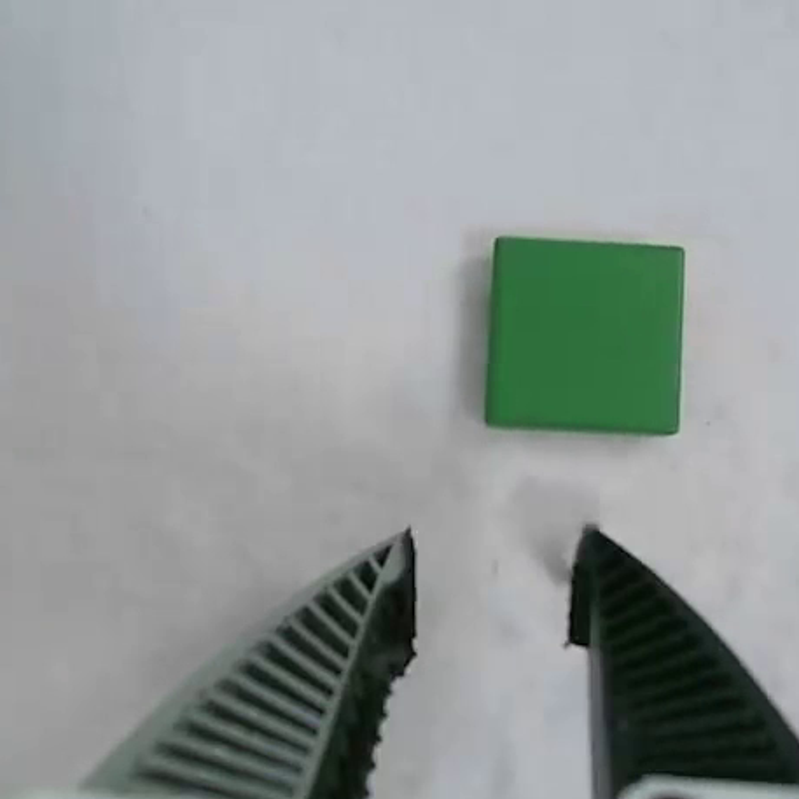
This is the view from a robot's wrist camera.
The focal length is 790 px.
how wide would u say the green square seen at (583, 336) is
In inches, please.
1.4
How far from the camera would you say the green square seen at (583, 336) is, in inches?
5.6
